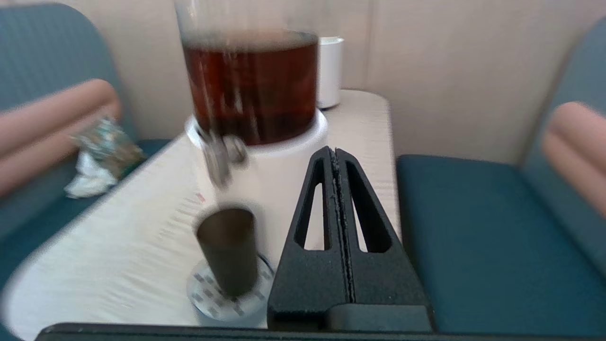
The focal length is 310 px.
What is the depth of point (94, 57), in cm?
137.7
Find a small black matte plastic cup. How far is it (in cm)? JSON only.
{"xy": [224, 231], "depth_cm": 41.4}
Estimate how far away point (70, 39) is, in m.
1.263
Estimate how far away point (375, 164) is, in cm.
81.2
